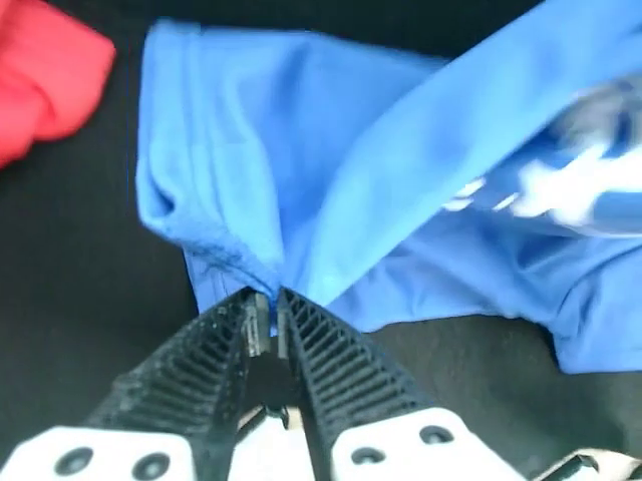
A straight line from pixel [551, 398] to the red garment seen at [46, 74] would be 0.337 metres long.
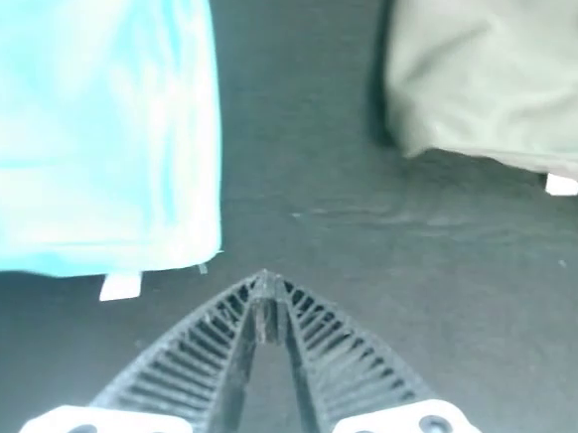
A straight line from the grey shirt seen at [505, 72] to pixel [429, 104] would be 0.055 metres long.
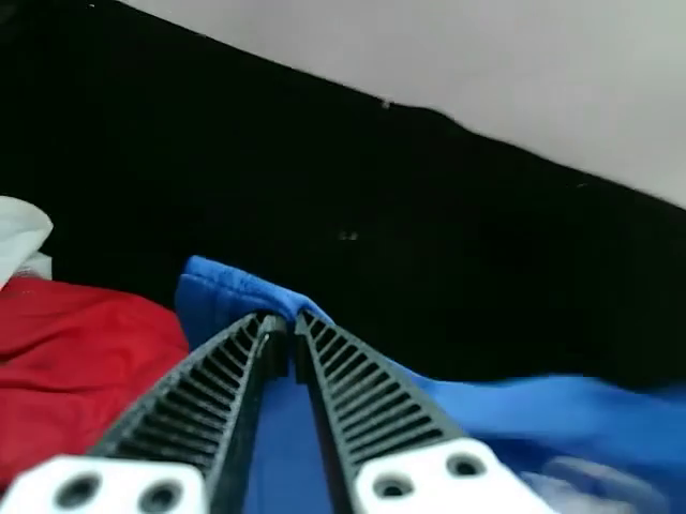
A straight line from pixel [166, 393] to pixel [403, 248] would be 0.362 metres long.
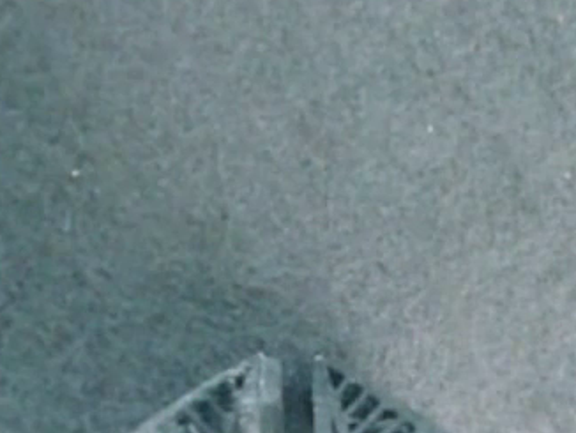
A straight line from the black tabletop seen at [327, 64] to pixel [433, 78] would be 0.017 metres long.
